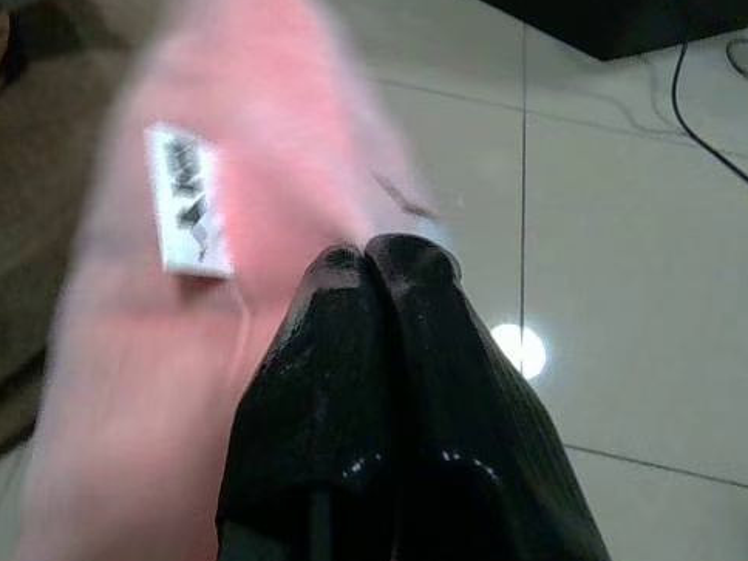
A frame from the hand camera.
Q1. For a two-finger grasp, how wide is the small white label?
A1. 14 mm.

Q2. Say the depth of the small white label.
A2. 132 mm.

